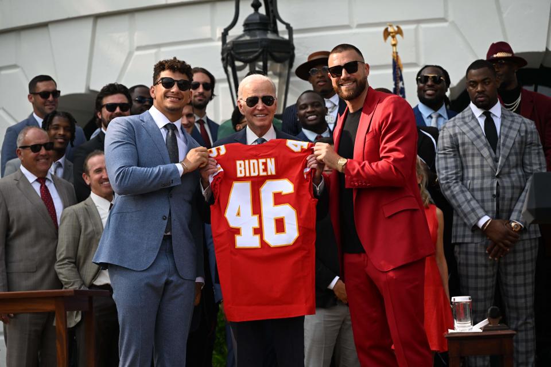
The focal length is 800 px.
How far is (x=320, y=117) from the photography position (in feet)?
23.8

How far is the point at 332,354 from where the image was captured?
6.41m

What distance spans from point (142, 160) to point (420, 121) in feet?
11.7

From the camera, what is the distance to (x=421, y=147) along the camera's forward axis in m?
7.17

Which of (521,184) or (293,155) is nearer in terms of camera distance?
(293,155)

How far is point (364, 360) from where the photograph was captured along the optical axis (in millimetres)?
5094

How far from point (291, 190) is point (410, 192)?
76cm

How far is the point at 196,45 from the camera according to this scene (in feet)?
34.4

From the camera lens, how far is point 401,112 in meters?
5.15

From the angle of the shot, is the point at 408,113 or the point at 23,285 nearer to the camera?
the point at 408,113

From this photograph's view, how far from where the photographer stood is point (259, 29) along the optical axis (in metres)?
8.75

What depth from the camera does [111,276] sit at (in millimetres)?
4980

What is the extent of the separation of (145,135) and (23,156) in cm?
240

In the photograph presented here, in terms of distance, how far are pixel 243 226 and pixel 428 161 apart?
104 inches

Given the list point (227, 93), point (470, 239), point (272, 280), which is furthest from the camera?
point (227, 93)

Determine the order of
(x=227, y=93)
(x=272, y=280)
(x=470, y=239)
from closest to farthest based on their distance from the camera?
(x=272, y=280) < (x=470, y=239) < (x=227, y=93)

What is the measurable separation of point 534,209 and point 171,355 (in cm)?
323

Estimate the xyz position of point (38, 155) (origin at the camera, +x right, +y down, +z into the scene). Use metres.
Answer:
(-2.09, -0.25, 7.08)

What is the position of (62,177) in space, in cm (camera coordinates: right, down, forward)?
(-208, -6, 782)

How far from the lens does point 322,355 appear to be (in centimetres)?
624

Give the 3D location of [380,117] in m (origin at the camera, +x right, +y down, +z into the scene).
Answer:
(0.67, -0.42, 5.12)

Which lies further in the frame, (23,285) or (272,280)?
(23,285)

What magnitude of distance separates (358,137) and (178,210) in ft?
4.11
